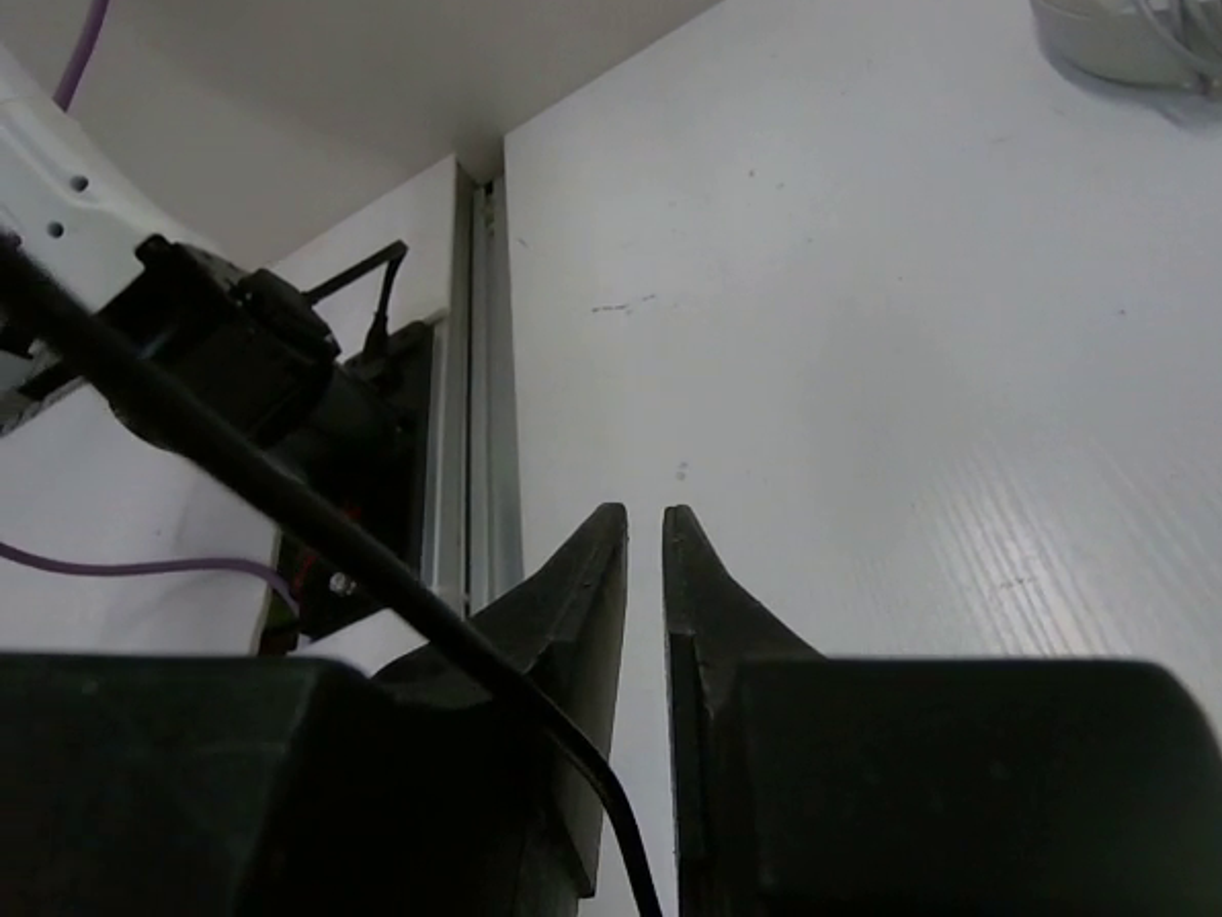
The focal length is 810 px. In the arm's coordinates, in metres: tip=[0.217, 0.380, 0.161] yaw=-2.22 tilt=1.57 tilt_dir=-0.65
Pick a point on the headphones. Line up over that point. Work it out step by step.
Headphones: pixel (1155, 33)
Going straight down, the gripper lands at: (865, 750)
Offset right in the picture ~ 0.164 m
Offset up in the picture ~ 0.235 m
Picture right, in the arm's axes = (cos(yaw), sin(yaw)) = (cos(-2.22), sin(-2.22)) = (-0.605, -0.797)
Picture up, in the arm's axes = (-sin(yaw), cos(yaw)) = (0.797, -0.605)
Move = offset right * picture right + offset up * picture up = 0.164 * (-0.605, -0.797) + 0.235 * (0.797, -0.605) = (0.088, -0.273) m
Goal = tip + move = (0.217, 0.380) + (0.088, -0.273) = (0.305, 0.107) m
Distance to move = sqrt(0.088**2 + (-0.273)**2) = 0.287 m
Already lined up (within 0.02 m)? 0.287 >= 0.02, so no
